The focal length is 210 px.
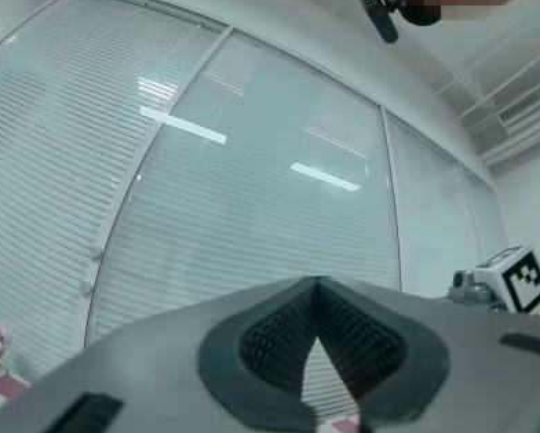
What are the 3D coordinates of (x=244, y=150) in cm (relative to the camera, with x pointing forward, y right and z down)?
(73.7, -9.8, -23.4)

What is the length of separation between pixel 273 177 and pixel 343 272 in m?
0.442

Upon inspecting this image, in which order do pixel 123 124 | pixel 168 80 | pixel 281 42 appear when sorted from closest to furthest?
pixel 123 124 → pixel 168 80 → pixel 281 42

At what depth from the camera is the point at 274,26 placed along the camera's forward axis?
96.7 cm

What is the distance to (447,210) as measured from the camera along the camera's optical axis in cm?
112.6

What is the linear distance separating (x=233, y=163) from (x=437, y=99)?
2.455 m

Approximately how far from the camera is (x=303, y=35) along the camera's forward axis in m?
1.042

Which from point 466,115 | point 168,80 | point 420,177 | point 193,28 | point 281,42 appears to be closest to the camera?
point 168,80

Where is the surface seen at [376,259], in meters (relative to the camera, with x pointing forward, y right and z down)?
(0.815, 0.442, 0.200)

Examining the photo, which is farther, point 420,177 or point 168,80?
point 420,177

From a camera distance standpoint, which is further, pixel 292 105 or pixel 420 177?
pixel 420 177

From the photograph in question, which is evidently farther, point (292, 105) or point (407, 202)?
point (407, 202)

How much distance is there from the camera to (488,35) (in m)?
0.805

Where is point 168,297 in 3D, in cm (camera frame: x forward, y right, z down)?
(56.3, -27.9, 22.5)

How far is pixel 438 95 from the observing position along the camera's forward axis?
1.660 m

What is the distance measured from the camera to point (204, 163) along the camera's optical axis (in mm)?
678

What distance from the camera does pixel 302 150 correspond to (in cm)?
82.4

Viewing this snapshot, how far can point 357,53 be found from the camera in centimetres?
122.1

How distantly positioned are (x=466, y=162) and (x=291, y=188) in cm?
208.3

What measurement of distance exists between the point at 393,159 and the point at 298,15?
50.72 inches

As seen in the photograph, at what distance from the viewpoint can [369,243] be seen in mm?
824

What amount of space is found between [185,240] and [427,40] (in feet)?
8.246

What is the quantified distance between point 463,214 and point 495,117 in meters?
1.925
